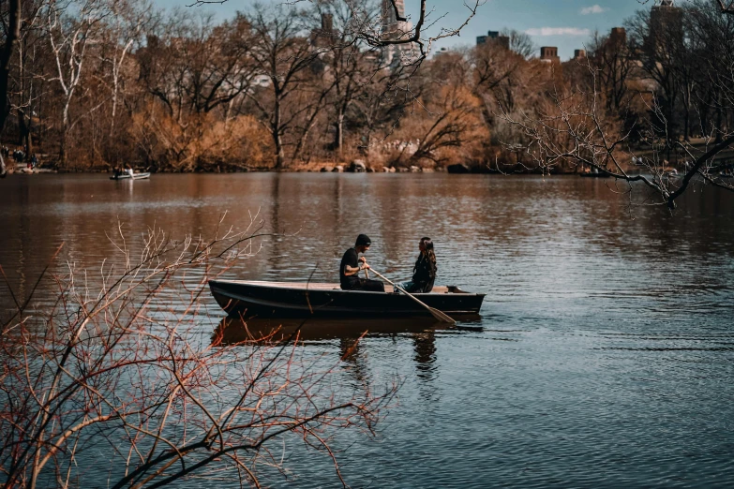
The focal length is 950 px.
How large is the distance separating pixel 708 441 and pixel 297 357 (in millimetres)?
6052

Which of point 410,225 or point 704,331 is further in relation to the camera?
point 410,225

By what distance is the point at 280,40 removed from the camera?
230ft

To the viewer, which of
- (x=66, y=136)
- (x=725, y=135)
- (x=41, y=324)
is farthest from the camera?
(x=66, y=136)

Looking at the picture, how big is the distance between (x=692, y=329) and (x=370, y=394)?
6.71m

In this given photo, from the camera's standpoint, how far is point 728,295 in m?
19.2

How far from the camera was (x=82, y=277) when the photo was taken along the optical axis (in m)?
20.8

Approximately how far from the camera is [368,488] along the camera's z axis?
909 cm

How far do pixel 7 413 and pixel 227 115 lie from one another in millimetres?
72983

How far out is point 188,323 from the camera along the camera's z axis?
51.8 feet

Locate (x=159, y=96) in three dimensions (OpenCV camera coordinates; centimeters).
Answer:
(-1612, -1156, 7362)

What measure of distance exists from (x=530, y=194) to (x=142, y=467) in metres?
46.1

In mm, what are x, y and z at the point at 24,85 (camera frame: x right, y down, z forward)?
(-22714, -10548, 62812)

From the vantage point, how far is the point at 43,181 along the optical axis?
56500 millimetres

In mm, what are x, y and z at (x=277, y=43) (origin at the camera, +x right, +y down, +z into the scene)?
(-6577, -14849, 69875)

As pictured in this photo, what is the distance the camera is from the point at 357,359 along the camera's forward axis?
14.1 metres

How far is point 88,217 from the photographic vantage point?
3422 cm

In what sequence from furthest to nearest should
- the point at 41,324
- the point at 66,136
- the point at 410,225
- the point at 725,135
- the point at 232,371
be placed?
the point at 66,136 > the point at 410,225 > the point at 41,324 > the point at 232,371 > the point at 725,135

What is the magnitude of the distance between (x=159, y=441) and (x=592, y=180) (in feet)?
196

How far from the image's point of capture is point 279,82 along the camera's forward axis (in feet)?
237

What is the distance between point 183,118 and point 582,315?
6049cm

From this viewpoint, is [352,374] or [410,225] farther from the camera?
[410,225]
